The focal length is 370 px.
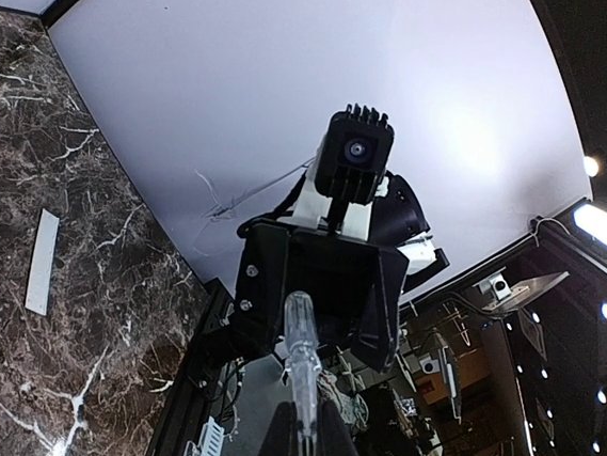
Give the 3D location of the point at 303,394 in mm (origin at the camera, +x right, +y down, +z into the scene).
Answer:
(0, 51, 104)

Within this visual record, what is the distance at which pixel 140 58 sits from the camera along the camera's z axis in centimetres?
64.9

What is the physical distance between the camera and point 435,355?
92.7 centimetres

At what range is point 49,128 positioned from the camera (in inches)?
18.72

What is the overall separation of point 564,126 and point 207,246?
2.867 ft

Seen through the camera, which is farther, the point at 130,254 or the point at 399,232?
the point at 130,254

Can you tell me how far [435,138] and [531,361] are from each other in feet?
17.991

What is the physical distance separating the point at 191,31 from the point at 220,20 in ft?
0.203

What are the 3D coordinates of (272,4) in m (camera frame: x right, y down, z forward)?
(-0.059, -0.432, 0.620)

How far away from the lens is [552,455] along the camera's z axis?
12.997 feet

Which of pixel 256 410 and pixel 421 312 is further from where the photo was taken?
pixel 421 312

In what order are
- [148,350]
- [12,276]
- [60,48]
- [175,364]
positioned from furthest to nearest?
[60,48] > [175,364] > [148,350] > [12,276]

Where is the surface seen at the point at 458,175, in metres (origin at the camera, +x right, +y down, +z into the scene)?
(0.331, -0.111, 0.732)

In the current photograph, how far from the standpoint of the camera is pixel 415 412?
3829 millimetres

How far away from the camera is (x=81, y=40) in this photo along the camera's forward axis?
2.059ft

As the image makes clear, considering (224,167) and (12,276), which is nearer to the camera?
(12,276)

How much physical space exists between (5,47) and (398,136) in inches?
29.68

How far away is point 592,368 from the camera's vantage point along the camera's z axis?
10.174 feet

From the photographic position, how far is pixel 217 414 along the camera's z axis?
543 millimetres

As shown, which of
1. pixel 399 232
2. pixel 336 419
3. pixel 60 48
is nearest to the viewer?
pixel 336 419

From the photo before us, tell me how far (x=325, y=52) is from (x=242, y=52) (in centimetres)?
16.2

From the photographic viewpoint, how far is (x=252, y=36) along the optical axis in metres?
0.641

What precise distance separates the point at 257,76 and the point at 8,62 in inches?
18.35
